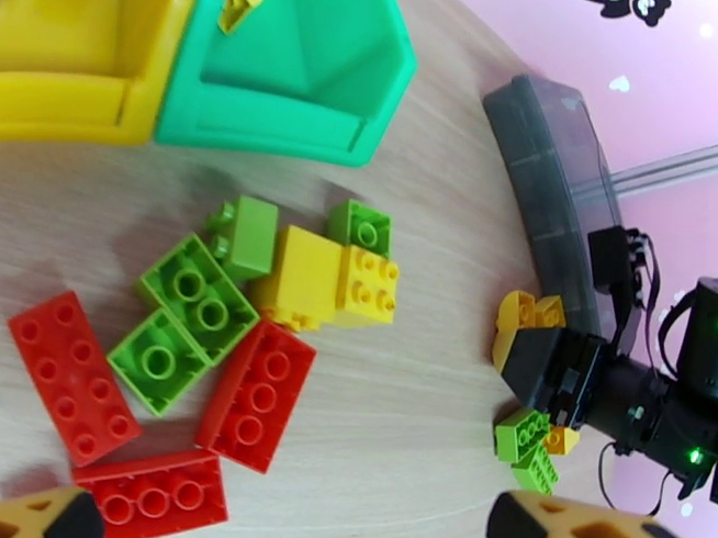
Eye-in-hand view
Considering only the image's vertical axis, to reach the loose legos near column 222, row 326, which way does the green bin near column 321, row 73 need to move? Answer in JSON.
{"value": "down"}
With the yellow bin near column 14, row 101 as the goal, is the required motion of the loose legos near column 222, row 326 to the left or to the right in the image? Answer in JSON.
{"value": "left"}
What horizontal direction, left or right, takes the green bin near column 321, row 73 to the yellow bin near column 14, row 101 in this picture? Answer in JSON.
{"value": "left"}
